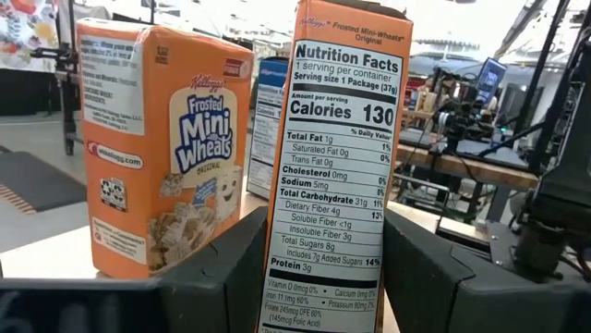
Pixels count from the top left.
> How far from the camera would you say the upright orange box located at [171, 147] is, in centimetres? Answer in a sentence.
Relative to the camera, the upright orange box located at [171, 147] sits at a depth of 12.8 centimetres.
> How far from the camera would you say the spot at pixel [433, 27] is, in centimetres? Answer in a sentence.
Relative to the camera, the spot at pixel [433, 27] sits at a depth of 486.8 centimetres.
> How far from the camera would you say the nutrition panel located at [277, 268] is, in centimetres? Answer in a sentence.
Relative to the camera, the nutrition panel located at [277, 268] sits at a depth of 9.0 centimetres.
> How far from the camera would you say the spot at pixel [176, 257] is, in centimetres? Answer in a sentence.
Relative to the camera, the spot at pixel [176, 257] sits at a depth of 14.7 centimetres.
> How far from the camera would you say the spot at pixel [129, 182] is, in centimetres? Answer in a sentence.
Relative to the camera, the spot at pixel [129, 182] sits at a depth of 12.4 centimetres.
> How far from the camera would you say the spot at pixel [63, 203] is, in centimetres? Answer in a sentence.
Relative to the camera, the spot at pixel [63, 203] sits at a depth of 215.2 centimetres.
